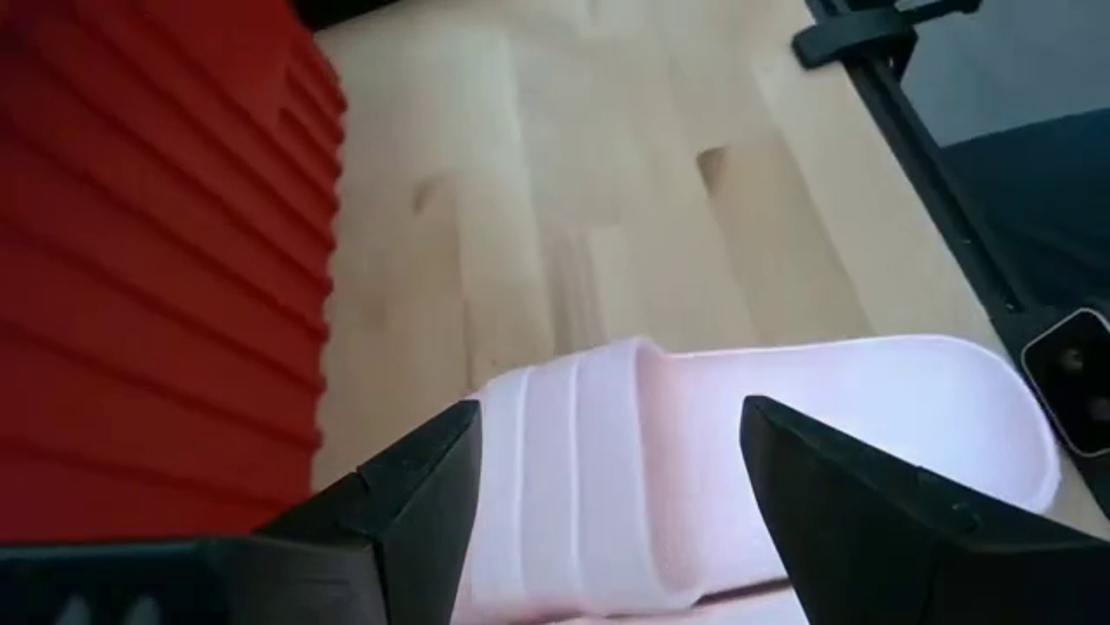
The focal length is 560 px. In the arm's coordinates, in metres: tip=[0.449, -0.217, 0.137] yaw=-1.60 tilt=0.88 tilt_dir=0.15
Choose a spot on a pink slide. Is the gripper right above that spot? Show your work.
Pink slide: pixel (621, 532)
Spot straight below the gripper: (649, 510)
Offset right in the picture ≈ -0.010 m
Offset up in the picture ≈ -0.007 m
Picture right, in the arm's axes = (cos(yaw), sin(yaw)) = (cos(-1.60), sin(-1.60)) = (-0.029, -1.000)
Picture up, in the arm's axes = (-sin(yaw), cos(yaw)) = (1.000, -0.029)
Move = offset right × picture right + offset up × picture up = -0.010 × (-0.029, -1.000) + (-0.007) × (1.000, -0.029) = (-0.007, 0.010) m
Goal = tip + move = (0.449, -0.217) + (-0.007, 0.010) = (0.442, -0.207) m
Distance to move = √((-0.007)² + 0.010²) = 0.012 m
Lined up (within 0.02 m)? 0.012 < 0.02, so yes
